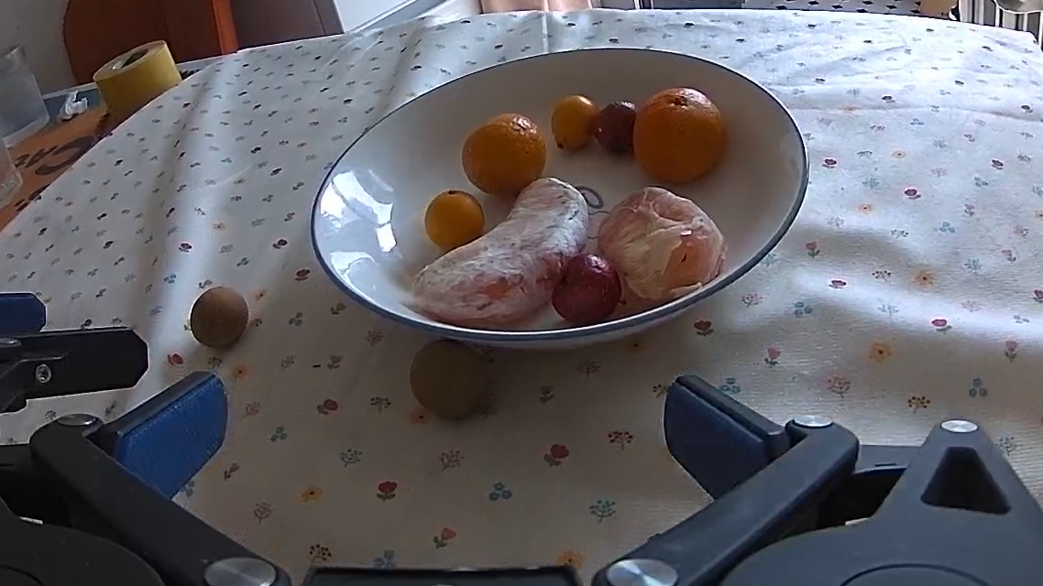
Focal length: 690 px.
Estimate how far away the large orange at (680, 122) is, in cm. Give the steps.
True size ≈ 4.1 cm
Edge pixels: (680, 88), (680, 183)
Size in pixels = 183 - 88 = 95 px
Depth = focal length * true size / size in pixels = 690 * 4.1 / 95 = 29.8 cm
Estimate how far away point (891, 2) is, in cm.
202.0
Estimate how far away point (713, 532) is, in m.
0.06
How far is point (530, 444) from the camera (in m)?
0.21
